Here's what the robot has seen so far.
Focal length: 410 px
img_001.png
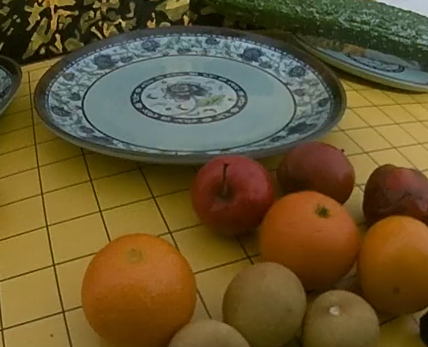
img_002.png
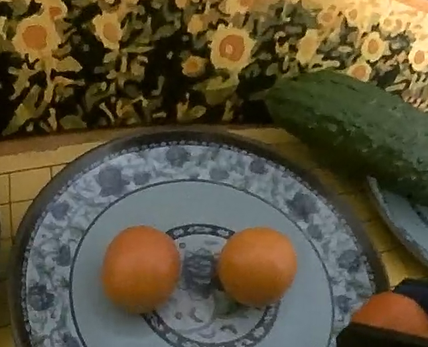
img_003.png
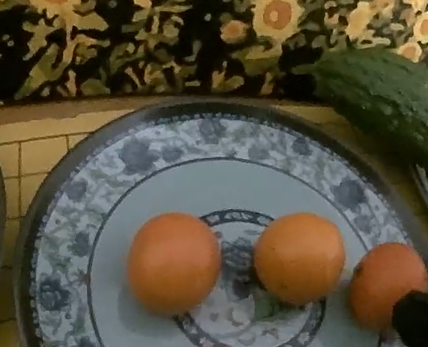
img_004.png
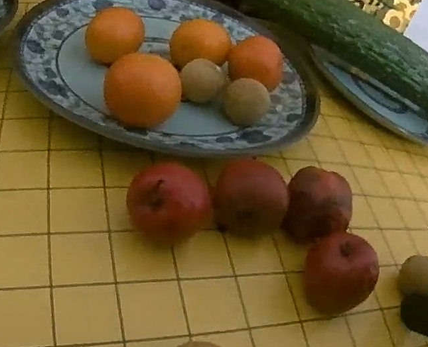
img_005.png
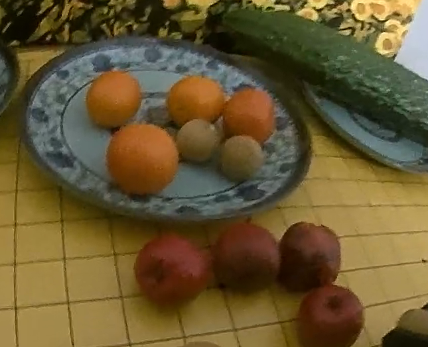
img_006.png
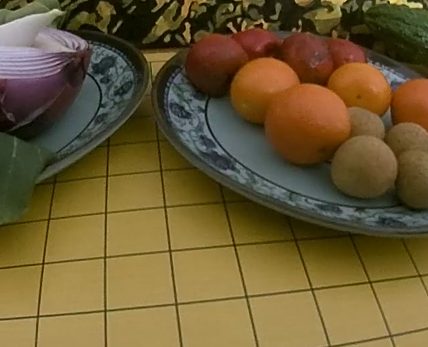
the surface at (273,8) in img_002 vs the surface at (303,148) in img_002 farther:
The surface at (303,148) in img_002.
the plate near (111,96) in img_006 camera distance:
20.8 cm.
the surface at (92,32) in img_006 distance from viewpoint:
25.2 cm.
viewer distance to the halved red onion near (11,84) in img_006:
14.1 cm.
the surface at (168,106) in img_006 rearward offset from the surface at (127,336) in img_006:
7.1 cm.
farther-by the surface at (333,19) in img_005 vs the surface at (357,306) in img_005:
19.5 cm.
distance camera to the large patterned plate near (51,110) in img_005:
23.1 cm.
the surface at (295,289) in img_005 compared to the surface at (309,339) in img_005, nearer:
The surface at (309,339) in img_005.
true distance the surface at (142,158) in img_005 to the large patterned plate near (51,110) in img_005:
8.3 cm.
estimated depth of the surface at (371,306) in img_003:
13.9 cm.
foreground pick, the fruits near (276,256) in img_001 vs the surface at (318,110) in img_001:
The fruits near (276,256) in img_001.
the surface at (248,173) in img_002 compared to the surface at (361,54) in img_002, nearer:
The surface at (248,173) in img_002.
